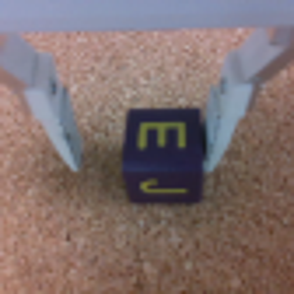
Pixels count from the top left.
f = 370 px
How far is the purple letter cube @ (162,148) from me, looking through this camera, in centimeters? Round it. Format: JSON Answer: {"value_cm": 17}
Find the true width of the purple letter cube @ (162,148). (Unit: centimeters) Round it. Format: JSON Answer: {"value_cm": 4}
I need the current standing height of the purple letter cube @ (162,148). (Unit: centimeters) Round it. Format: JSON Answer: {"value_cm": 3}
